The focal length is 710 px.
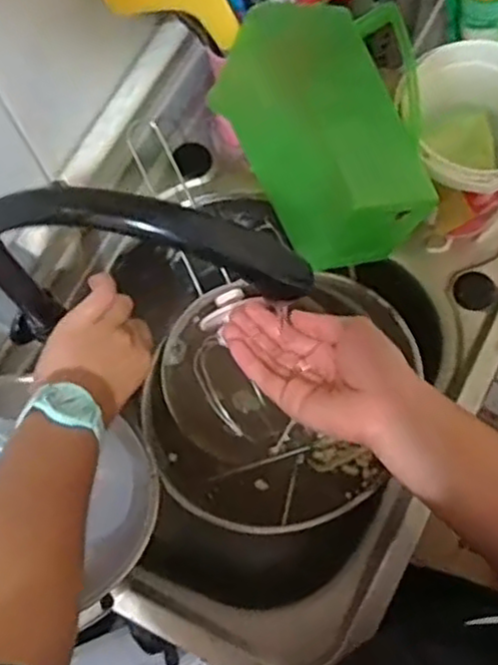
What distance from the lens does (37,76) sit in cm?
53.7

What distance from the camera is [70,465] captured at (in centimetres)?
40.6

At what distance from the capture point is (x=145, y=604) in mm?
564

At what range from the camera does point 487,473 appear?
38.6 centimetres

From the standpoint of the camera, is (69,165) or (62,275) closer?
(69,165)

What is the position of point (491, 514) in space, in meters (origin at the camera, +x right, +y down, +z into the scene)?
(0.133, 0.100, 0.380)

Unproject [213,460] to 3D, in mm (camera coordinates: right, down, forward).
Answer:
(-27, 101, 557)

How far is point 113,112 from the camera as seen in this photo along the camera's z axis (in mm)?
615

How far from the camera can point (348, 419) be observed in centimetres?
41.8

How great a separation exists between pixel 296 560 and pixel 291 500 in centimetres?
17.9

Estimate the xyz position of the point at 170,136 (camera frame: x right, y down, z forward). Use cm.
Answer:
(-7.4, -18.5, 69.9)

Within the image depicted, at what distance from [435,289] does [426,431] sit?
27.9cm

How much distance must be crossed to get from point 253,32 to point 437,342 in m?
0.301

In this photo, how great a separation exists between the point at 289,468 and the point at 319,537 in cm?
16.8

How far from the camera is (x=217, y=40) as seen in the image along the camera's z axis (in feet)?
1.916

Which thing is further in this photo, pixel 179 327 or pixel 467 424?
pixel 179 327

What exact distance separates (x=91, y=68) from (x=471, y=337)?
388mm

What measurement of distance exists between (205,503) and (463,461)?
21.4cm

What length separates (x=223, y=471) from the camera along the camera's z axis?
1.808 feet

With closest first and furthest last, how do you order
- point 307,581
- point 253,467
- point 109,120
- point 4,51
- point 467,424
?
point 467,424 → point 4,51 → point 253,467 → point 109,120 → point 307,581

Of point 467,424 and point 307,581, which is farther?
point 307,581

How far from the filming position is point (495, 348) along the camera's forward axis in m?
0.617

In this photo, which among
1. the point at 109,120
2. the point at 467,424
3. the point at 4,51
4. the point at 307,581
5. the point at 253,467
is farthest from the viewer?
the point at 307,581
